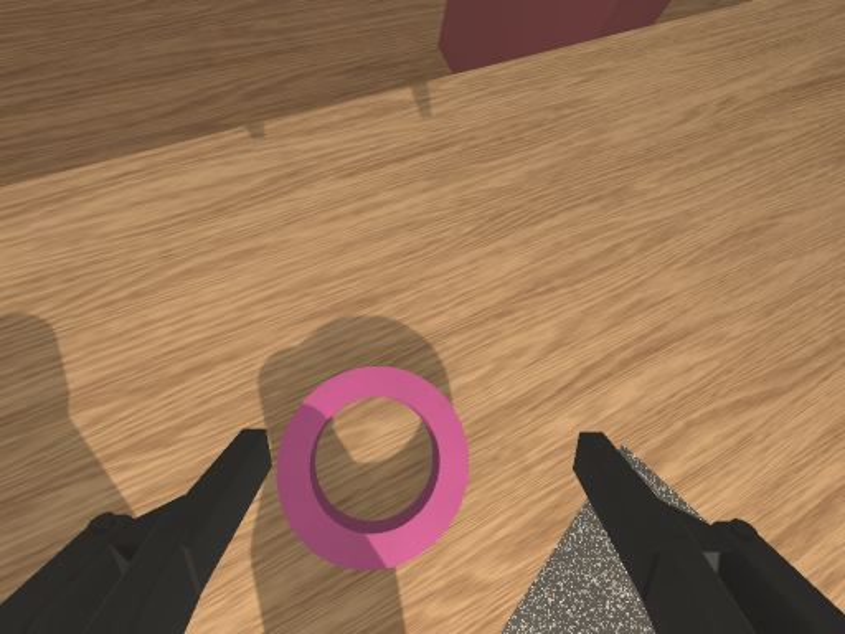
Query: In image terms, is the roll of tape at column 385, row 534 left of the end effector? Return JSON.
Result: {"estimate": true}
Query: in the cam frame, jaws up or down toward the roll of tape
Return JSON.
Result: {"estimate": "down"}
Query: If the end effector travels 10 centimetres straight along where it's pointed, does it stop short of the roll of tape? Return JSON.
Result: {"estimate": false}
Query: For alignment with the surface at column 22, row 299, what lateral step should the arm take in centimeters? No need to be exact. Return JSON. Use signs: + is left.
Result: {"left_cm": 25}
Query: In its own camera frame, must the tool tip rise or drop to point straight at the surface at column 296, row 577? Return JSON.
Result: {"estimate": "down"}
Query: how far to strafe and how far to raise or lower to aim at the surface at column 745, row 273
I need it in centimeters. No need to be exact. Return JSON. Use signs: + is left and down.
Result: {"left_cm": -28, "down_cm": -1}
